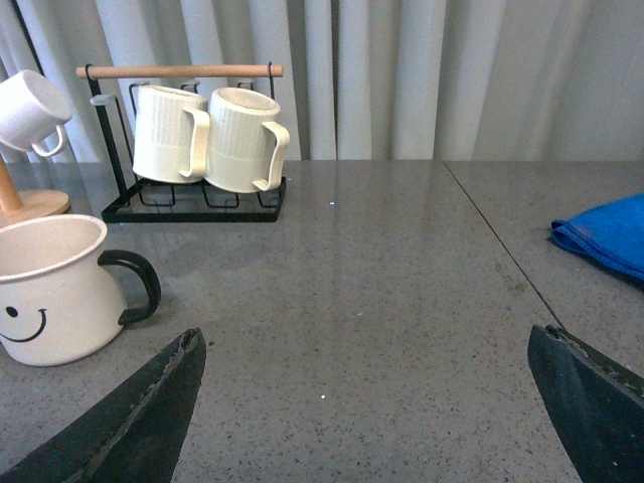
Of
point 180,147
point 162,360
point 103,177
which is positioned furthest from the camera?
point 103,177

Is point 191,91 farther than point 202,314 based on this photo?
Yes

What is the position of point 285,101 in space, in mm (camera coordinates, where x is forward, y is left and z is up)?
(689, 64, 250)

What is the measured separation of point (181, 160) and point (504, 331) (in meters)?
0.377

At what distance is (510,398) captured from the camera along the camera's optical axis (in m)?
0.272

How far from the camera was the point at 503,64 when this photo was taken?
0.665 metres

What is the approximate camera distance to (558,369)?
0.290ft

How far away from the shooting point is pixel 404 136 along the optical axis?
724 millimetres

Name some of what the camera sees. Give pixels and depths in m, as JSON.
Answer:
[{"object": "blue cloth", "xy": [605, 233], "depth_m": 0.423}]

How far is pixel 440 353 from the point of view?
0.310 m

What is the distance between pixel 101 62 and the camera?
2.219 feet

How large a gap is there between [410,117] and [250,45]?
0.297 metres

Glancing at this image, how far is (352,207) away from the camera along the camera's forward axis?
0.552 meters

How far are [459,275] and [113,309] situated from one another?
1.040 feet

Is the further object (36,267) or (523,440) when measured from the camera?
(36,267)

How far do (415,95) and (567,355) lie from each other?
2.183 ft

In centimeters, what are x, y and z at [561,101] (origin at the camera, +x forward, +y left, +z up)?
(70.2, -42.3, 25.7)

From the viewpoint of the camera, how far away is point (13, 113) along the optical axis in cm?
45.4
